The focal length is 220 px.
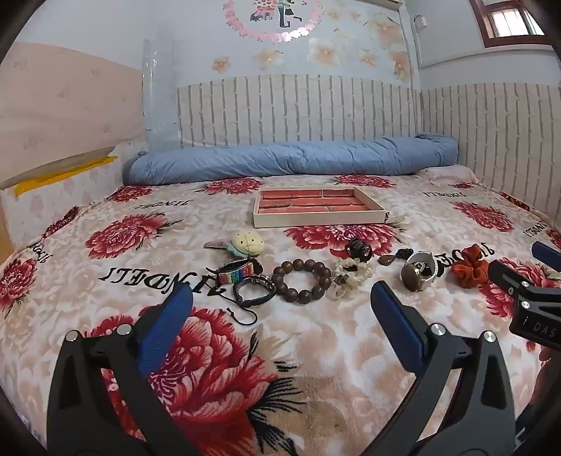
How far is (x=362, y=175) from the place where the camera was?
1.038 m

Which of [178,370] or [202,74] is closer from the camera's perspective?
[178,370]

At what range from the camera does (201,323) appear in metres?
0.239

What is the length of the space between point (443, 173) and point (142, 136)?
73.25 inches

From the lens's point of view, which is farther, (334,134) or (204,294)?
(334,134)

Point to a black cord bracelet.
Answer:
(254,291)

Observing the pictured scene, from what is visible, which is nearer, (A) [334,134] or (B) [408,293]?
(B) [408,293]

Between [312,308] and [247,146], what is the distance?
0.996 metres

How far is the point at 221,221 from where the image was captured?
1.787ft

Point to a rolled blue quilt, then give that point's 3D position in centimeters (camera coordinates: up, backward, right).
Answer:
(291, 158), at (31.5, -102.0, 5.4)

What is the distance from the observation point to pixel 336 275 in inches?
12.26

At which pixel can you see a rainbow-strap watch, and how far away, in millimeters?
(237, 272), 324 millimeters

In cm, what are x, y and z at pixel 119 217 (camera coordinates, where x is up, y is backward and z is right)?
(2.2, -61.9, -57.3)

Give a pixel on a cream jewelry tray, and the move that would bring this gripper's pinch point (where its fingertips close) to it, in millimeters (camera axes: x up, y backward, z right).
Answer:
[317, 220], offset (42, -372, 88)

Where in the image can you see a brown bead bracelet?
(302, 285)

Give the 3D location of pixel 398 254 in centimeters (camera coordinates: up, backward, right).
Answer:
(-5.9, -37.1, 22.6)

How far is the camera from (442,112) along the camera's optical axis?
3.478ft

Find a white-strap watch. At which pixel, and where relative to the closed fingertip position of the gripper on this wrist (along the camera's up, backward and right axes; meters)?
(419,272), offset (-0.039, -0.141, 0.209)

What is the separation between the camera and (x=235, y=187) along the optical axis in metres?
0.865

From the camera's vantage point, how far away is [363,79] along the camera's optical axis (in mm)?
1217

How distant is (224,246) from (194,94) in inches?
51.51

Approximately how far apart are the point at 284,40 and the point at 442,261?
1.549m

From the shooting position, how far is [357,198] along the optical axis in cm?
69.2
